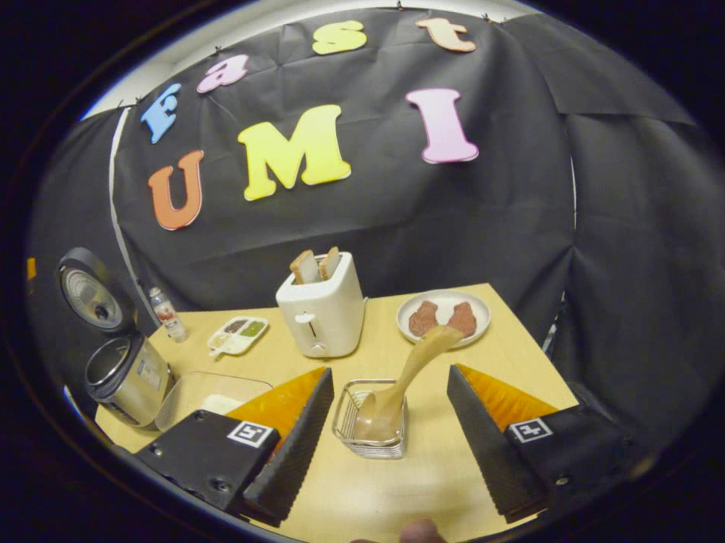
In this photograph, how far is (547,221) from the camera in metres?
0.633

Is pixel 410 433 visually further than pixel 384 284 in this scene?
No

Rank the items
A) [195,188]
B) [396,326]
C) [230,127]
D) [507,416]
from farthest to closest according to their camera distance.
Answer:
[195,188] → [230,127] → [396,326] → [507,416]

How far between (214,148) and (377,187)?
61.8cm

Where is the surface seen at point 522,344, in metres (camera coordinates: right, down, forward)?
(0.300, 0.156, 0.365)

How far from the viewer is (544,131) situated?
1.673ft

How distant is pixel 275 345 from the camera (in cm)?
51.5

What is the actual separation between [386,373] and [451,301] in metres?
0.267

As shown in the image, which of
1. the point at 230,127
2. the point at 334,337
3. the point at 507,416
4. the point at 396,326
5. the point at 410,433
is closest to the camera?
the point at 507,416

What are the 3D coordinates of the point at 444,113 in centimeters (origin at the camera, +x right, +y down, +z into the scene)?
(23.0, -54.5, 55.1)

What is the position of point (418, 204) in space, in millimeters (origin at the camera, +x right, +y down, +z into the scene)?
(156, -221, 659)

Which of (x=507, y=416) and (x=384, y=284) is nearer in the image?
(x=507, y=416)

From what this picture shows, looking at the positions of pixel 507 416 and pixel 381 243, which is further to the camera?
pixel 381 243

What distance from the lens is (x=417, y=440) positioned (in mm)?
241

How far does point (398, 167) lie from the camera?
0.633 m

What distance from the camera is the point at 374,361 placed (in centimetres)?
42.1

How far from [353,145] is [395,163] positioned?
14.0 cm

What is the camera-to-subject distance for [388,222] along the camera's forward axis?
68.8 cm

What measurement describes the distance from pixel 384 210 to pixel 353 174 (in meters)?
0.152

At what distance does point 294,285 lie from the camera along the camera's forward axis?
1.441 feet

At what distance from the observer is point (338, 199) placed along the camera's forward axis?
681mm

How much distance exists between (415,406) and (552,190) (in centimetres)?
83.1

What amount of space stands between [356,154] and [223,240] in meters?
0.540
